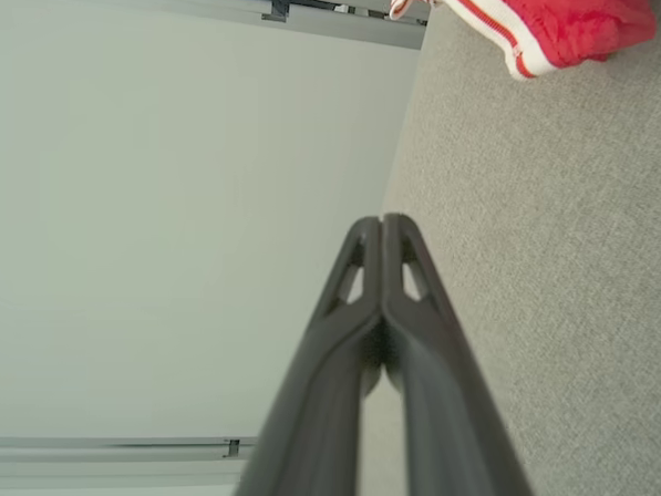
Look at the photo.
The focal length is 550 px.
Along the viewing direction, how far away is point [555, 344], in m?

0.24 m

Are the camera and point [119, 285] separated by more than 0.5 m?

yes

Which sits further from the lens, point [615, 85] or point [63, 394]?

point [63, 394]

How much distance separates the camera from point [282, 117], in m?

0.88 m

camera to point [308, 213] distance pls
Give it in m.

0.98 m

